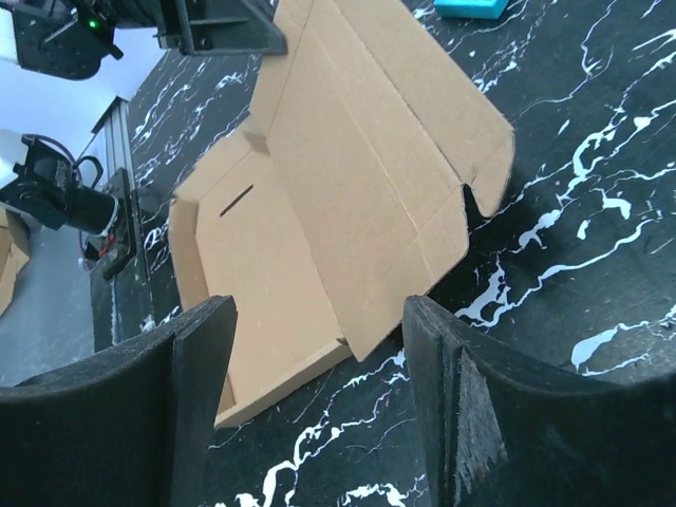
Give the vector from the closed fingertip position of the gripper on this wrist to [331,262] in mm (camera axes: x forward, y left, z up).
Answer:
(148, -3, 13)

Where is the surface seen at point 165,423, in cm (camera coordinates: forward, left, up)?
(9.9, 4.1, -4.0)

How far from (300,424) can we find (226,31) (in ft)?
0.995

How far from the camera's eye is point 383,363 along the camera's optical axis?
0.277 m

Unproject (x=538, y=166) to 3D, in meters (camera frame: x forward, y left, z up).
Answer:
(0.255, -0.123, 0.056)

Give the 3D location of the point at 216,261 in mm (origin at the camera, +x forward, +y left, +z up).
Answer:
(424, 125, -4)

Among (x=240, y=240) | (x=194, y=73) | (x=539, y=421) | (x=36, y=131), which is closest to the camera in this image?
(x=539, y=421)

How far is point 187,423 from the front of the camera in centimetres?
11.1

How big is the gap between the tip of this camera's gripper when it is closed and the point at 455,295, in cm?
13.9

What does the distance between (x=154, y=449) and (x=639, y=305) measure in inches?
8.66

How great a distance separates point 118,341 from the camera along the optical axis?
50.4 cm

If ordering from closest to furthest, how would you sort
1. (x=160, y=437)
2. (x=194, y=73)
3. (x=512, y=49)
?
(x=160, y=437)
(x=512, y=49)
(x=194, y=73)

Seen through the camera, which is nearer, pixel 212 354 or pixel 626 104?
pixel 212 354

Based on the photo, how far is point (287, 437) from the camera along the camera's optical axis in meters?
0.305

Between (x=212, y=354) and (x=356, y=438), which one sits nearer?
(x=212, y=354)

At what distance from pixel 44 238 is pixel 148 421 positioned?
905 millimetres

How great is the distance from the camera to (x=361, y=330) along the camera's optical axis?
0.870 feet

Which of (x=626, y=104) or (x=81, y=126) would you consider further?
(x=81, y=126)

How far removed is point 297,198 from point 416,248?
0.469 feet

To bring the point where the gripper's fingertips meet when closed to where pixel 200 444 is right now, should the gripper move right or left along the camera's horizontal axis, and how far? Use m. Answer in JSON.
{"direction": "left", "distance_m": 0.034}

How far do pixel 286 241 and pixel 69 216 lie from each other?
36.3cm

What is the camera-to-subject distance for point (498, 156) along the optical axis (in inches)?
6.76

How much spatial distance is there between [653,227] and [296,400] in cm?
25.0

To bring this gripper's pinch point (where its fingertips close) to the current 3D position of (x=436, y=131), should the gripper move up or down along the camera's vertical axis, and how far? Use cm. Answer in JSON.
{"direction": "up", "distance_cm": 7.7}

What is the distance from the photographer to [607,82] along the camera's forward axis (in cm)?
24.5

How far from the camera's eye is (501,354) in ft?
0.291

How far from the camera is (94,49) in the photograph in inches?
14.84
